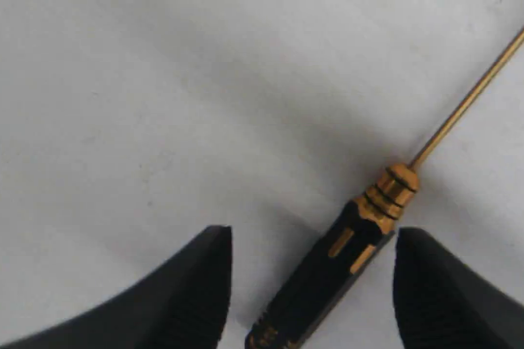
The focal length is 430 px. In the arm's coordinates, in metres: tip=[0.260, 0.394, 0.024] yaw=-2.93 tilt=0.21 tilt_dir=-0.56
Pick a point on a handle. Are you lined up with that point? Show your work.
Handle: at (334, 268)
Where the gripper would land: (326, 216)
Offset right in the picture ≈ 0.005 m
Offset up in the picture ≈ -0.012 m
Picture right, in the arm's axes = (cos(yaw), sin(yaw)) = (cos(-2.93), sin(-2.93)) = (-0.978, -0.210)
Picture up, in the arm's axes = (-sin(yaw), cos(yaw)) = (0.210, -0.978)
Move = offset right × picture right + offset up × picture up = 0.005 × (-0.978, -0.210) + (-0.012) × (0.210, -0.978) = (-0.007, 0.011) m
Goal = tip + move = (0.260, 0.394) + (-0.007, 0.011) = (0.253, 0.405) m
Length of the move = √((-0.007)² + 0.011²) = 0.013 m
Lined up (within 0.02 m)? 0.013 < 0.02, so yes
